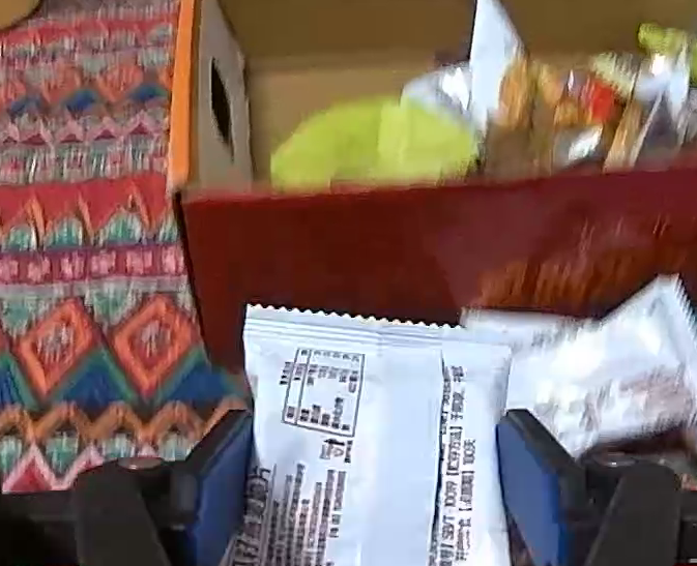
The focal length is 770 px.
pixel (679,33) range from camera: 438mm
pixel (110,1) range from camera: 522mm
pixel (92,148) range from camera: 359mm
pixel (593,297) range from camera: 256mm
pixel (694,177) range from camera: 223mm
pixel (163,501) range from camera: 105mm
